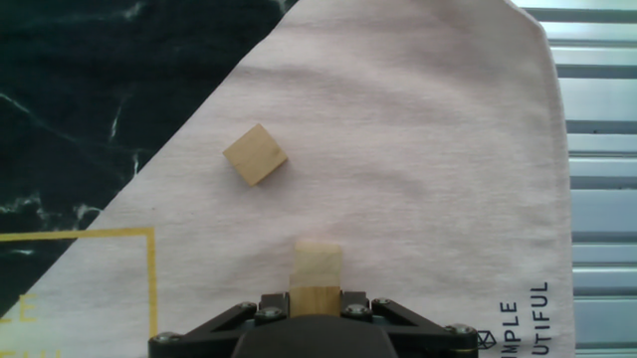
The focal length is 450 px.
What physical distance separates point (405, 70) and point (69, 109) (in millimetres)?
232

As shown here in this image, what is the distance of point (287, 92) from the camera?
0.312 m

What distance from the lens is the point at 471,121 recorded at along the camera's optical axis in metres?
0.316

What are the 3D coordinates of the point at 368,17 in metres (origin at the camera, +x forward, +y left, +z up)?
(0.313, -0.033, 0.110)

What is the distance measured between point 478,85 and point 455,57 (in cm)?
2.5

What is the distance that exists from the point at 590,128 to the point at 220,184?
26.6 centimetres

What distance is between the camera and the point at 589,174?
324 millimetres

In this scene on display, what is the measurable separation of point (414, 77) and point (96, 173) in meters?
0.229

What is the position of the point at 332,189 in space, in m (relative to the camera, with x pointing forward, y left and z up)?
(0.314, -0.008, -0.010)

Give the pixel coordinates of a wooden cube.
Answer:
(317, 297)

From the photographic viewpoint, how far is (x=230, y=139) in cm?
31.1

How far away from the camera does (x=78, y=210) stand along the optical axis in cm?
30.7

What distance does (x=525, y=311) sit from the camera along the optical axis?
1.041 feet

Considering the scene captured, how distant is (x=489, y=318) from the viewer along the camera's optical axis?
317 mm

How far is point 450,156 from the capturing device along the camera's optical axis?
0.317 m
